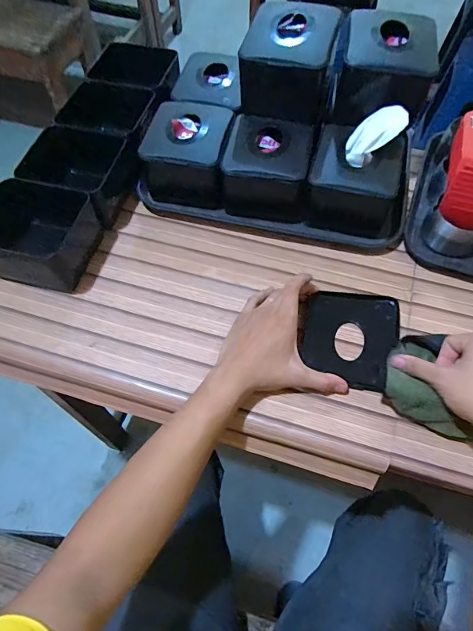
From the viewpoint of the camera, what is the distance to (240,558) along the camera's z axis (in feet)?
3.21

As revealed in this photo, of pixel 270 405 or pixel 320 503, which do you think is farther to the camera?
pixel 320 503

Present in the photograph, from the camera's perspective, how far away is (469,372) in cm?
38.8

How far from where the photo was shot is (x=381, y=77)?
56.1 cm

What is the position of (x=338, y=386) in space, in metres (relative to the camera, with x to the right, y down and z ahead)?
(0.119, 0.085, 0.461)

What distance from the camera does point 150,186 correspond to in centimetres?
64.3

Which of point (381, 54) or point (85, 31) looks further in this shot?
point (85, 31)

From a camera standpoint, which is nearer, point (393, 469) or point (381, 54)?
point (393, 469)

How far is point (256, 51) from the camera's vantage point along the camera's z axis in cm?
55.9

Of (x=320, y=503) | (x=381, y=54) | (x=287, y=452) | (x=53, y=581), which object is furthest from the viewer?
(x=320, y=503)

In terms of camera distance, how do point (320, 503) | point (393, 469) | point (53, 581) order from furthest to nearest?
point (320, 503), point (393, 469), point (53, 581)

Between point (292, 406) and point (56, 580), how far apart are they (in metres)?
0.29

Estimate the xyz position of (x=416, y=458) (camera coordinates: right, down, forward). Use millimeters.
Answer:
(200, 160, 430)

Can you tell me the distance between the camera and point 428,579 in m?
0.54

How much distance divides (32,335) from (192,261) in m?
0.24

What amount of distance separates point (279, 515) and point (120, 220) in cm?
85.9

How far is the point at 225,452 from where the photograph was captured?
1131 mm

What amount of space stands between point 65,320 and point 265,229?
0.32 metres

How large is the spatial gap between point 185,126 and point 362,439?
492 mm

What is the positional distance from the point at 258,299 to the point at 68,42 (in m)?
1.51

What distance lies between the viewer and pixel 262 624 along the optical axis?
0.59 meters

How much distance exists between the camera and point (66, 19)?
1487mm

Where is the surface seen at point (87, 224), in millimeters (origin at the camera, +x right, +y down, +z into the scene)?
(-204, -122, 559)
